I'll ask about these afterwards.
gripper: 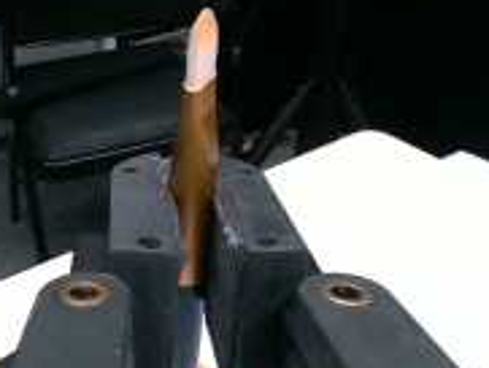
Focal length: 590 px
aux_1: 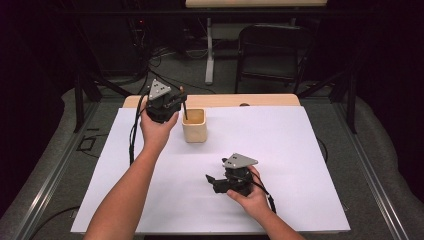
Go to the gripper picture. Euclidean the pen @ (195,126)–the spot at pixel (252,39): 55 in
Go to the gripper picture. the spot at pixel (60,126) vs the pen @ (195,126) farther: The spot at pixel (60,126)
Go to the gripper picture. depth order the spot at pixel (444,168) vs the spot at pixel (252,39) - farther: The spot at pixel (252,39)
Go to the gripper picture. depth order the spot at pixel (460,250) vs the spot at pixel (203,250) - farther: The spot at pixel (460,250)
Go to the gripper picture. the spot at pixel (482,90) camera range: 47 in
